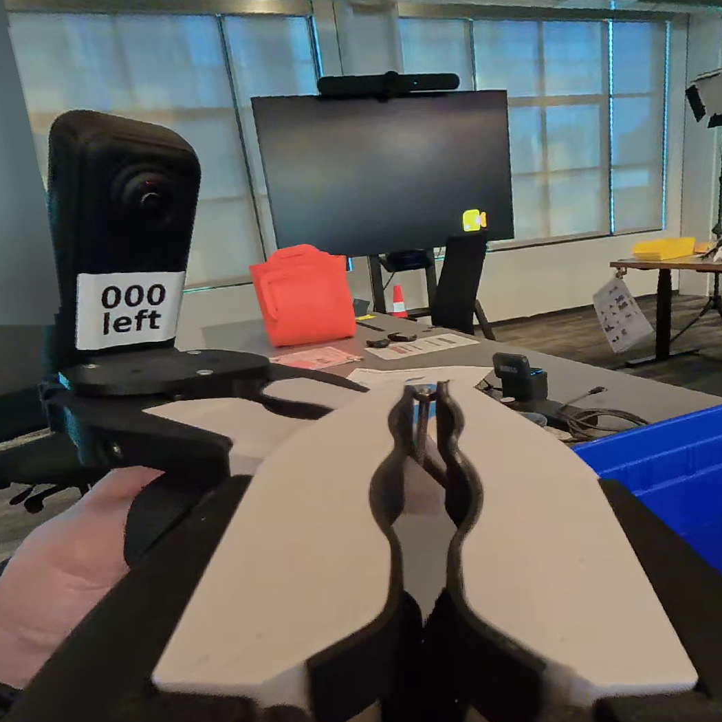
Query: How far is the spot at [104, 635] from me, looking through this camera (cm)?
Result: Around 7.0 centimetres.
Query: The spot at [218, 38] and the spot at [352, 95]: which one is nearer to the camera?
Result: The spot at [352, 95].
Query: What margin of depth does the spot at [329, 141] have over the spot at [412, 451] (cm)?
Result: Around 354.9 centimetres.
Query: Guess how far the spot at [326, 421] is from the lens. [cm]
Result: Around 11.0 centimetres.
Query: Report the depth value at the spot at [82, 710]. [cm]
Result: Around 6.1 centimetres.
